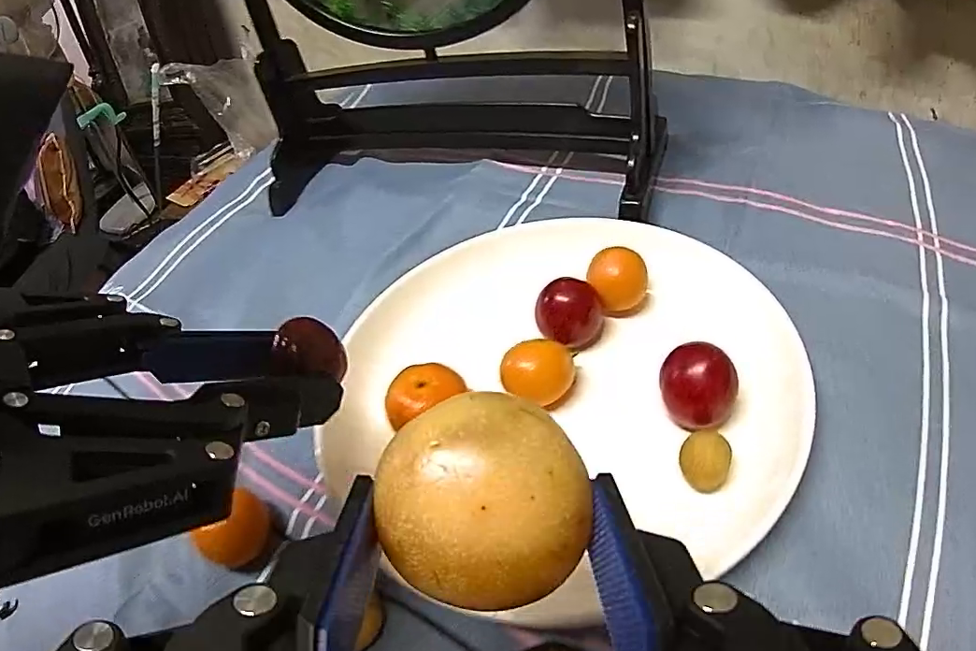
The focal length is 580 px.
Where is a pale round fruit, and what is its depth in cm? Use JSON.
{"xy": [482, 508], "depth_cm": 10.1}
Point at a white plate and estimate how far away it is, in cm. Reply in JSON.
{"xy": [461, 310], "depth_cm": 35.9}
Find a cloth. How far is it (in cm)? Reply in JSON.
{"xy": [934, 486], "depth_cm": 21.3}
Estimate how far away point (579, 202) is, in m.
0.437
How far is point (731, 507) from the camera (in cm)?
23.6
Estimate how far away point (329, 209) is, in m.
0.494
